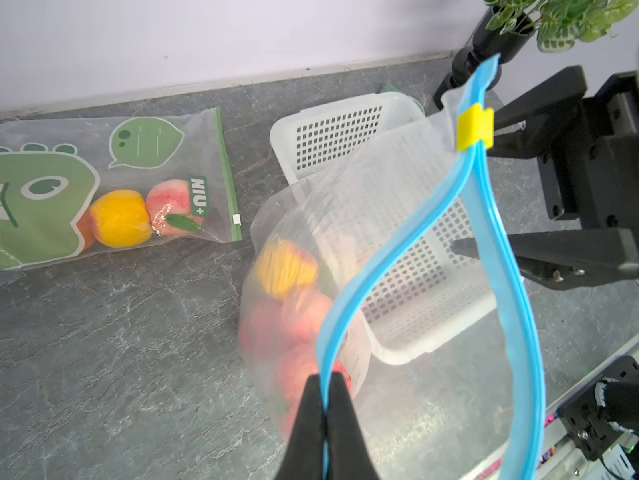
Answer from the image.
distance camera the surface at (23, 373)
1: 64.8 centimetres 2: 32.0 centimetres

2

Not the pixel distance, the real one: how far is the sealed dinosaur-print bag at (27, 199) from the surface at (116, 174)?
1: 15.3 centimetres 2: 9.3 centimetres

2

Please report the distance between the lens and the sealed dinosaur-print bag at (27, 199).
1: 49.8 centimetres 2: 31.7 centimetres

2

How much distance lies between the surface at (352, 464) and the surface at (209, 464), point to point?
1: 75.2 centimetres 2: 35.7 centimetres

2

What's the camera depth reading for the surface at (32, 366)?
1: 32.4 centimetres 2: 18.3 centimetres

1

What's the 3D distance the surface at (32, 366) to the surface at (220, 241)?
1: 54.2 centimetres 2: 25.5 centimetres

2

